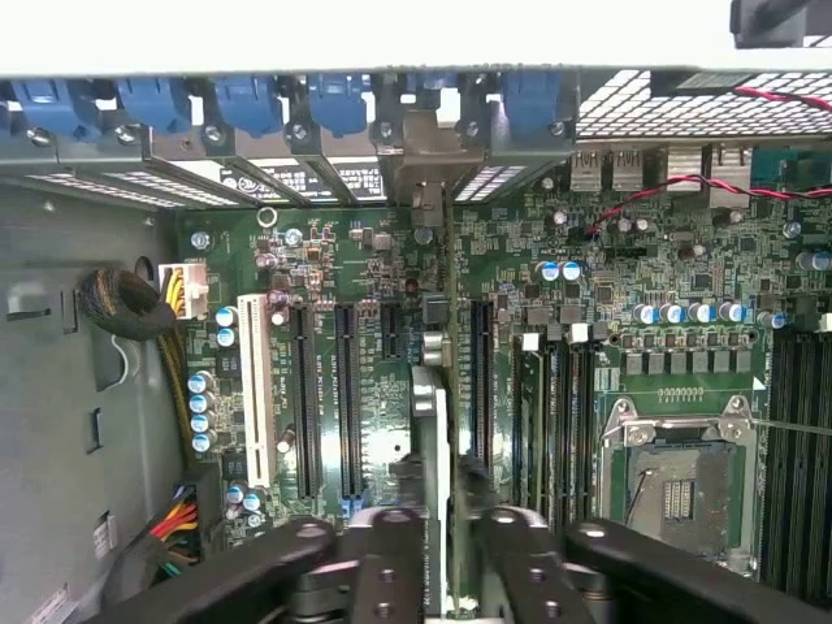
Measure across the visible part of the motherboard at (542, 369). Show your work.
Actual size: about 28.3 cm
Endpoints: (187, 345), (788, 386)
Apparent size = sqrt((788 - 187)^2 + (386 - 345)^2) = 602 px
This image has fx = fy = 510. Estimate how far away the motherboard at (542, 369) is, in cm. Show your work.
Depth = focal length * actual size / apparent size = 510 * 28.3 / 602 = 24.0 cm
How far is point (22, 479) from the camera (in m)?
0.14
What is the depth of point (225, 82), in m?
0.10
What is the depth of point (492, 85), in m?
0.12
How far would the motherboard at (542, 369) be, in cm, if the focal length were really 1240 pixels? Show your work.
Depth = focal length * actual size / apparent size = 1240 * 28.3 / 602 = 58.3 cm
